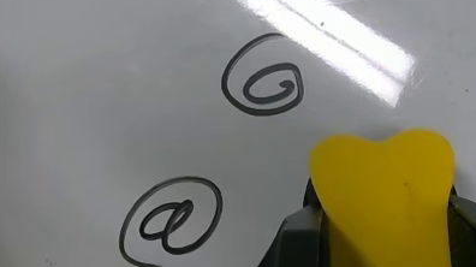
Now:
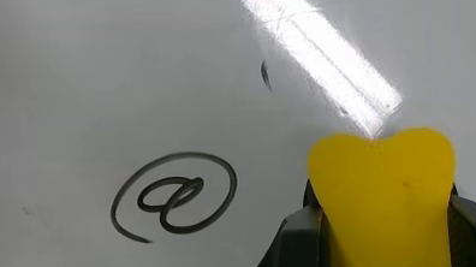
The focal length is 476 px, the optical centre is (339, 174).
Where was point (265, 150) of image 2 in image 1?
[240, 163]
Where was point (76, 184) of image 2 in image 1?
[84, 228]
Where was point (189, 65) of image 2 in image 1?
[157, 99]
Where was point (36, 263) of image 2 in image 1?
out of view
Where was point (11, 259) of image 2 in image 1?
out of view
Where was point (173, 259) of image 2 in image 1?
out of view
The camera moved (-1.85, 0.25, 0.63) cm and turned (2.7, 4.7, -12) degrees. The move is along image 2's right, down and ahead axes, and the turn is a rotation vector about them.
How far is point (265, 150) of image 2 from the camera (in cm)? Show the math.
In image 1: (240, 163)
Lens distortion: small
With the camera's turn undone = (240, 163) rotated by (-2.7, -4.7, 12) degrees = (201, 160)
Parallax in x = 201 - 265 = -64 px
Pixels from centre = 201 - 339 = -138 px
Depth = (focal length * move right - pixels from centre * move ahead) / parallax = (476 * (-1.85) - (-138) * 0.63) / (-64) = (-880.6 - (-86.94)) / (-64) = -793.66 / (-64) = 12.4 cm
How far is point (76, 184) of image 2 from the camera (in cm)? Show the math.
In image 1: (84, 228)
Lens distortion: small
With the camera's turn undone = (84, 228) rotated by (-2.7, -4.7, 12) degrees = (22, 192)
Parallax in x = 22 - 76 = -54 px
Pixels from centre = 22 - 339 = -317 px
Depth = (focal length * move right - pixels from centre * move ahead) / parallax = (476 * (-1.85) - (-317) * 0.63) / (-54) = (-880.6 - (-199.71)) / (-54) = -680.89 / (-54) = 12.6 cm
